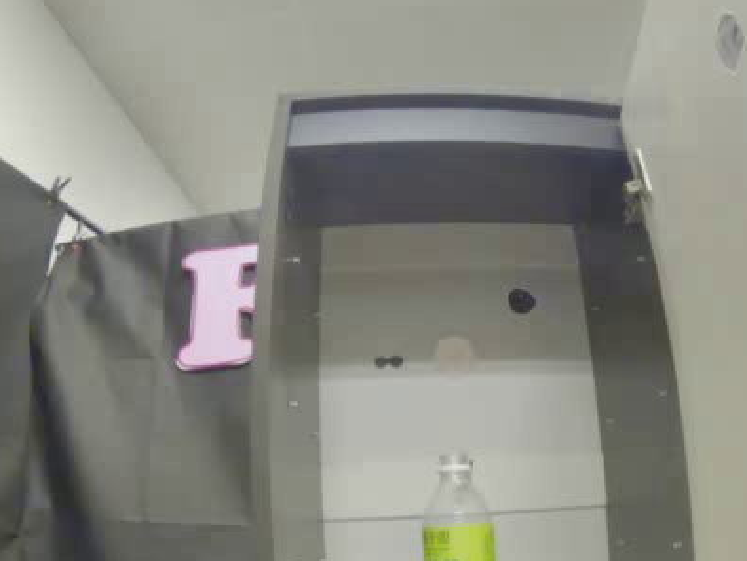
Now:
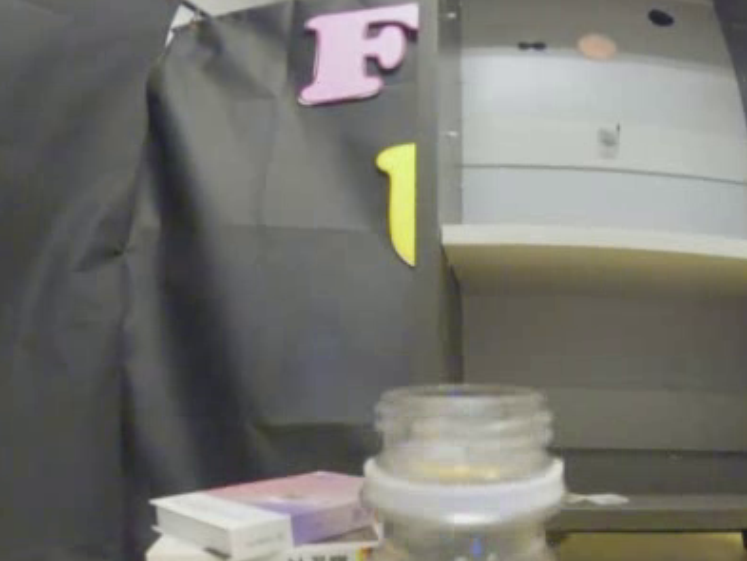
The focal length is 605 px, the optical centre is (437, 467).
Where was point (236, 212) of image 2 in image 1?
[122, 500]
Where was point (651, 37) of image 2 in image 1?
[510, 330]
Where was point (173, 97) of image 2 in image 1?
[55, 349]
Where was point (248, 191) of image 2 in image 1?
[131, 472]
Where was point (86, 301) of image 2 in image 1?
out of view
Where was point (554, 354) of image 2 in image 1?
out of view
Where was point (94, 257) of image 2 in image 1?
out of view
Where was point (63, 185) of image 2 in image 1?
out of view
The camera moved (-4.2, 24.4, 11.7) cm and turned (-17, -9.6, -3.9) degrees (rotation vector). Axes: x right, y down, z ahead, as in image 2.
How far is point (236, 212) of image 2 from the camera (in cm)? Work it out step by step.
In image 1: (122, 500)
Lens distortion: too large to triangulate
Depth by eye ≈ 99.9 cm
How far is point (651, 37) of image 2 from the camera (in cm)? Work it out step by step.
In image 1: (510, 330)
Lens distortion: too large to triangulate
Depth by eye ≈ 58.1 cm
